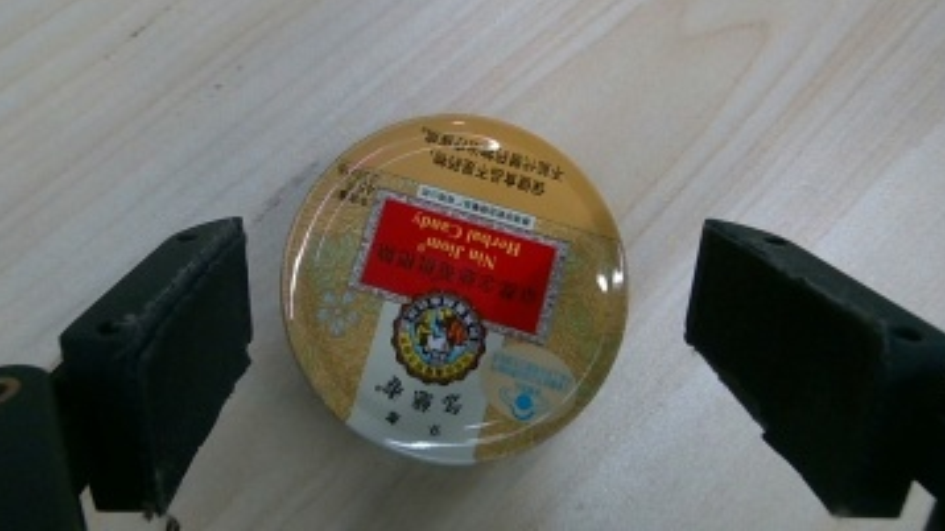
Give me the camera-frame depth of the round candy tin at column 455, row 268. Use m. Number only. 0.114
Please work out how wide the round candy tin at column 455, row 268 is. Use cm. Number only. 6.8
